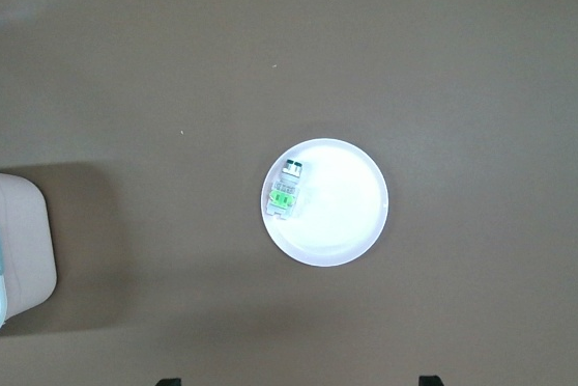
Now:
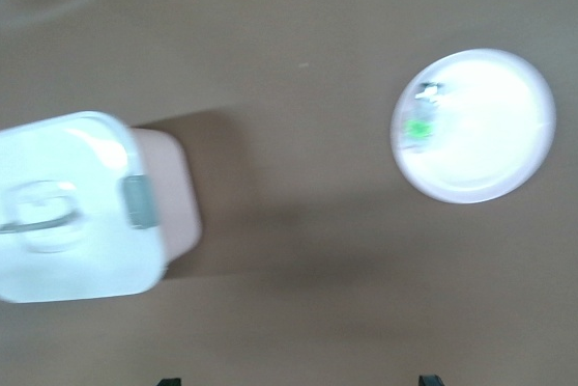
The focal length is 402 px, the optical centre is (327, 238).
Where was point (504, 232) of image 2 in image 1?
[355, 294]
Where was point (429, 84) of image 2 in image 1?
[292, 162]
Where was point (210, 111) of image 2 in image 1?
[81, 164]
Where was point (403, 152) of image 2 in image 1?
[270, 217]
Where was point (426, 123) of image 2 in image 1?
[288, 195]
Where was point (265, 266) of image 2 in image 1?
[127, 323]
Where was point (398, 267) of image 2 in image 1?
[262, 324]
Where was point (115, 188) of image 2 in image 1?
out of view
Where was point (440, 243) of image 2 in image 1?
[301, 302]
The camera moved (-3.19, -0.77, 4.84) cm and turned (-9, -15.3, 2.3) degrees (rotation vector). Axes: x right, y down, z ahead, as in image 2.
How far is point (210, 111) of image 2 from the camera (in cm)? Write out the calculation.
Match in image 1: (81, 164)
Lens distortion: small
Corrected for the turn = (81, 164) rotated by (9, 15.3, -2.3) degrees = (201, 116)
Parallax in x = 201 - 210 = -9 px, too small to triangulate
Depth by eye ≈ 59.7 cm
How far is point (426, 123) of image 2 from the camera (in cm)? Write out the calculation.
Match in image 1: (288, 195)
Lens distortion: small
Corrected for the turn = (288, 195) rotated by (9, 15.3, -2.3) degrees = (394, 128)
Parallax in x = 394 - 426 = -32 px
Pixels from centre = 394 - 327 = 67 px
Depth = (focal length * move right - pixels from centre * move ahead) / parallax = (402 * (-3.19) - 67 * 4.84) / (-32) = (-1282.38 - 324.28) / (-32) = -1606.66 / (-32) = 50.2 cm
